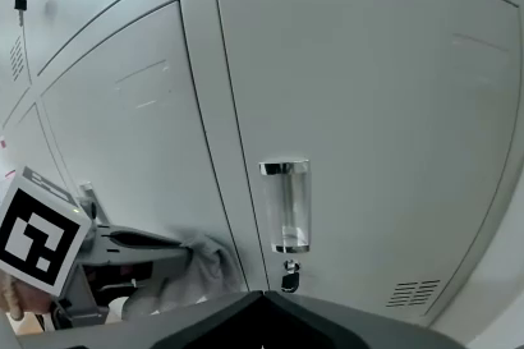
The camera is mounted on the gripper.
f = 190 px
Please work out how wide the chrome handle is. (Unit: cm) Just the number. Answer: 4.2
